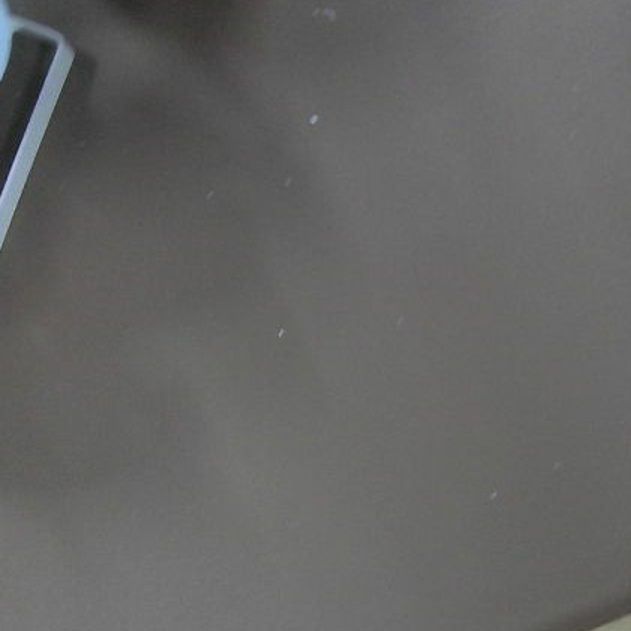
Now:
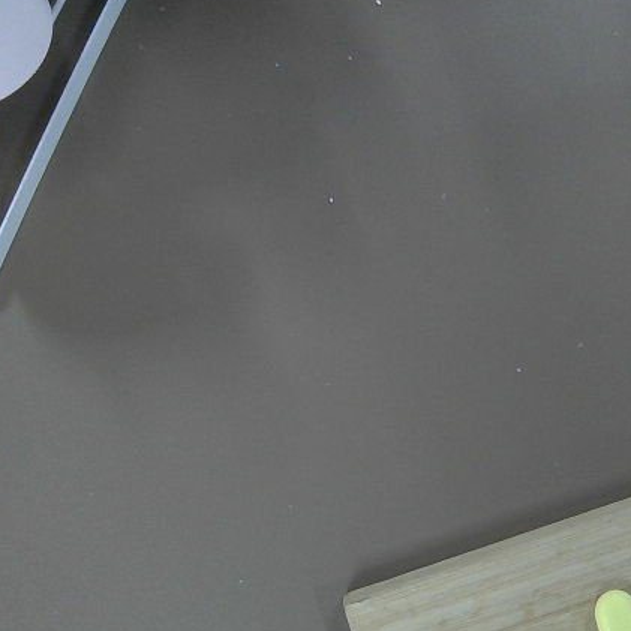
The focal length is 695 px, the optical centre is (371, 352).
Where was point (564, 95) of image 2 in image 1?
[580, 73]
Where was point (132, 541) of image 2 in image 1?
[144, 577]
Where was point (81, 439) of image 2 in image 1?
[83, 472]
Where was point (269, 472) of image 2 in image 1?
[284, 496]
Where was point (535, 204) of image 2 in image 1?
[554, 194]
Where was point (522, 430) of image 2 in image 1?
[550, 437]
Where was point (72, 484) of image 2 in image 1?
[76, 520]
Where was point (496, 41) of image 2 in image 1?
[505, 17]
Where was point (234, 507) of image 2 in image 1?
[250, 535]
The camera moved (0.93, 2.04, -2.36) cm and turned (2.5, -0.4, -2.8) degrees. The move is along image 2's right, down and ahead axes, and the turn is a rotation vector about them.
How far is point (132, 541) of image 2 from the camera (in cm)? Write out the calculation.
Match in image 1: (144, 577)
Lens distortion: small
Corrected for the turn = (144, 577) rotated by (-2.5, 0.4, 2.8) degrees = (134, 599)
Parallax in y = 599 - 541 = 58 px
Pixels from centre = 599 - 352 = 247 px
Depth = (focal length · move down - pixels from centre · move ahead) / parallax = (695 · 2.04 - 247 · (-2.36)) / 58 = (1417.8 - (-582.92)) / 58 = 2000.72 / 58 = 34.5 cm
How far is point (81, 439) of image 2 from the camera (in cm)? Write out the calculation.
Match in image 1: (83, 472)
Lens distortion: small
Corrected for the turn = (83, 472) rotated by (-2.5, 0.4, 2.8) degrees = (80, 489)
Parallax in y = 489 - 439 = 50 px
Pixels from centre = 489 - 352 = 137 px
Depth = (focal length · move down - pixels from centre · move ahead) / parallax = (695 · 2.04 - 137 · (-2.36)) / 50 = (1417.8 - (-323.32)) / 50 = 1741.12 / 50 = 34.8 cm
